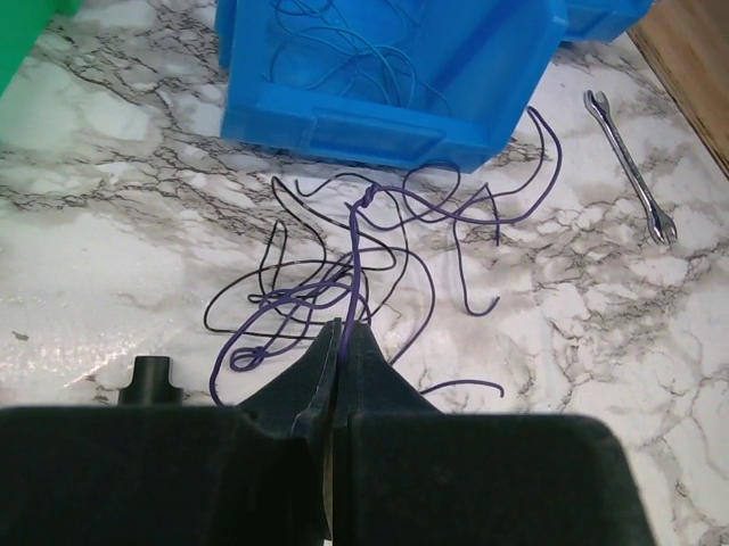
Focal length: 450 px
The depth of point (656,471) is 313 millimetres.
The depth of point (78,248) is 205 millimetres.
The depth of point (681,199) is 410 millimetres.
